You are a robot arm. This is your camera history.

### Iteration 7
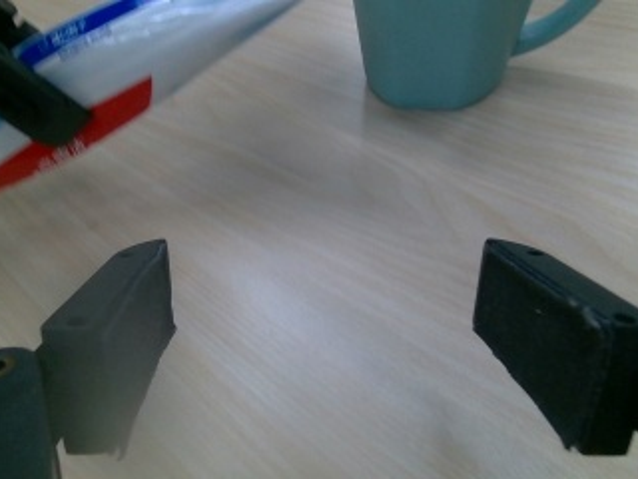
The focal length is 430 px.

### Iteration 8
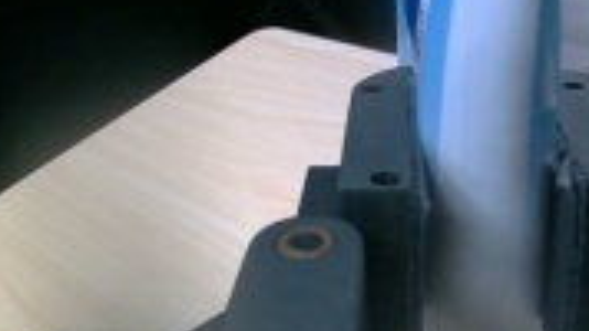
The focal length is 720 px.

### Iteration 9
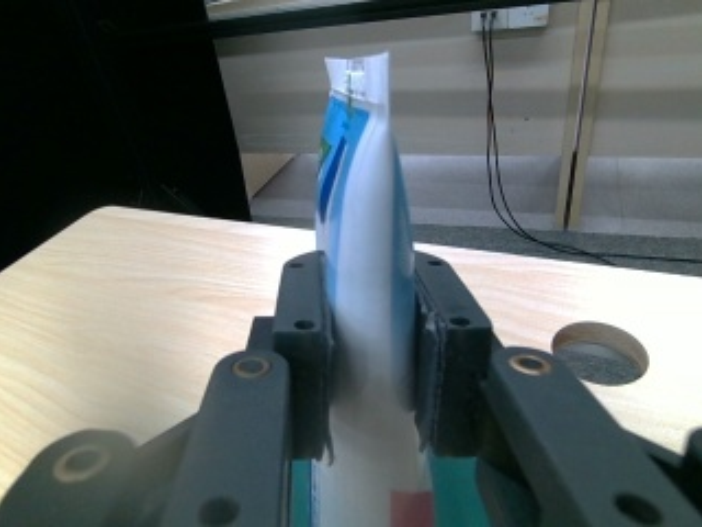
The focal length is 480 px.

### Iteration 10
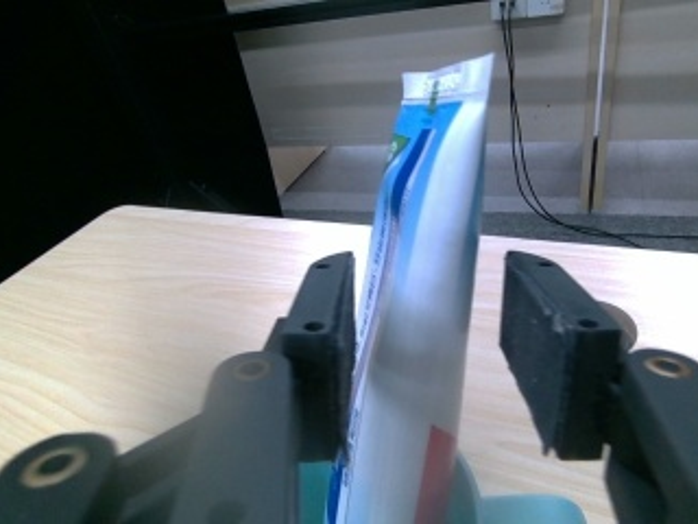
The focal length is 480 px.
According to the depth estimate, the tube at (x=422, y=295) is 9.8 cm from the camera.
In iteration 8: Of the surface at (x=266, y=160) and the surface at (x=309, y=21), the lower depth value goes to the surface at (x=266, y=160).
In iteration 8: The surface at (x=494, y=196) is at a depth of 8.2 cm.
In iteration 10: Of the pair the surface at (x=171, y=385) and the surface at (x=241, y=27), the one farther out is the surface at (x=241, y=27).
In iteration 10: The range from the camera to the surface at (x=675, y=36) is 110.0 cm.
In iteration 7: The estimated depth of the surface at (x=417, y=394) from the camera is 14.8 cm.
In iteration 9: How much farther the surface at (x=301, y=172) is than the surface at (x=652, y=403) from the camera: 184.5 cm.
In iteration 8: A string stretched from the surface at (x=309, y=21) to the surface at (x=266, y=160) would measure 125.3 cm.
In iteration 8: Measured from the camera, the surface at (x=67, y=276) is 50.5 cm away.
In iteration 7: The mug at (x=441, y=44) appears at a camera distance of 19.3 cm.
